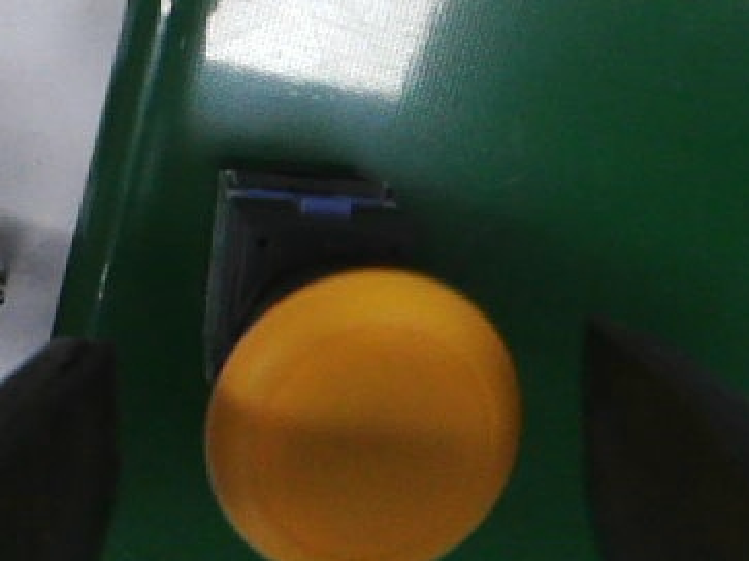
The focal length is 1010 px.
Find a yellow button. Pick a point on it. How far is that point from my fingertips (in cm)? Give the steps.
Where the fingertips would meet: pixel (344, 461), depth ≈ 11.6 cm
Yellow button: pixel (362, 436), depth ≈ 12.2 cm
Forward = object depth - fingertip depth = 12.2 - 11.6 = 0.6 cm
Right of the fingertips ≈ 0.2 cm
Down from the fingertips ≈ -0.2 cm
Total distance = √(forward² + right² + down²) = √(0.6² + 0.2² + (-0.2)²) = 0.7 cm
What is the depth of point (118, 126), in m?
0.187
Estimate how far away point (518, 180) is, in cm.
20.1
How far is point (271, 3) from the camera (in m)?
0.185
